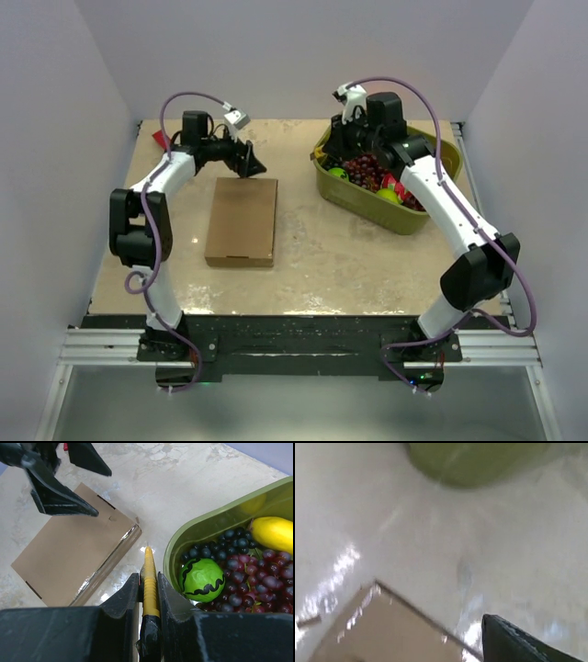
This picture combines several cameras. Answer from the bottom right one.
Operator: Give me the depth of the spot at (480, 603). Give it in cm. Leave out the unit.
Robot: 33.7
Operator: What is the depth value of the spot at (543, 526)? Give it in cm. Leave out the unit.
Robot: 38.8
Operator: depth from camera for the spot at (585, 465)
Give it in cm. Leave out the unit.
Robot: 43.5
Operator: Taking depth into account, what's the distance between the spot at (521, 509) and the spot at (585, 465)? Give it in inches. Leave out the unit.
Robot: 3.9
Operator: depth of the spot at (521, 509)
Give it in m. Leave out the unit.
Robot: 0.385
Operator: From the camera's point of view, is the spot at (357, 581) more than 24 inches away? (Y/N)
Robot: N.
